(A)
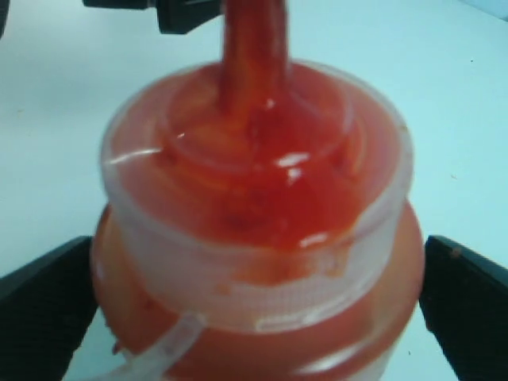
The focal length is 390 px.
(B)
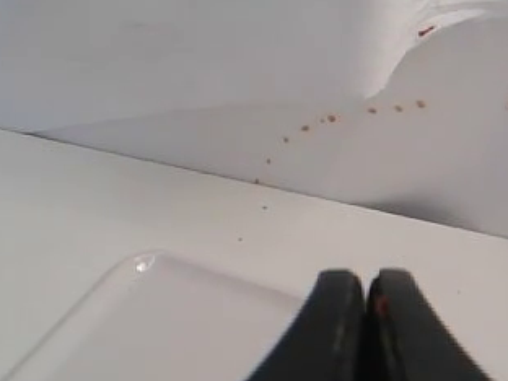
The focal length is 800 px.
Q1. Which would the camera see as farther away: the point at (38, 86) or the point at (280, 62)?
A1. The point at (38, 86)

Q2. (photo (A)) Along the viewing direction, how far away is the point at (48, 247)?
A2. About 249 mm

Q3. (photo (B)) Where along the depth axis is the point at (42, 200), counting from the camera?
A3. About 785 mm

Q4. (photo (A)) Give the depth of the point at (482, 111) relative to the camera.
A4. About 359 mm

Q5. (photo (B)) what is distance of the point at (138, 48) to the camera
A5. About 755 mm

